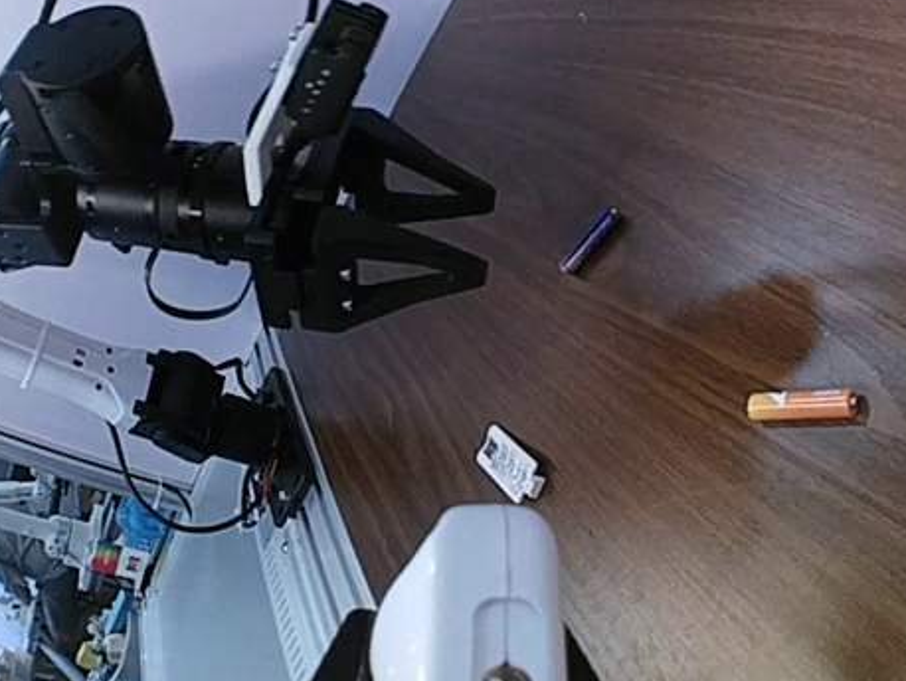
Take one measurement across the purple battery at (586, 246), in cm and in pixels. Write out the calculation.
True size ~ 4.4 cm
Edge pixels: (563, 273), (617, 212)
Apparent size = sqrt((617 - 563)**2 + (273 - 212)**2) = 81 px
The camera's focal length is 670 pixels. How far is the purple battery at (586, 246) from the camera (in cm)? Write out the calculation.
Distance = focal length * true size / apparent size = 670 * 4.4 / 81 = 36.4 cm
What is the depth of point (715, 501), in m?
0.240
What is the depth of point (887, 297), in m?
0.206
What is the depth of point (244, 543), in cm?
62.5
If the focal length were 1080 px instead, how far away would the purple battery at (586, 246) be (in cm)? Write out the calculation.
Distance = focal length * true size / apparent size = 1080 * 4.4 / 81 = 58.7 cm
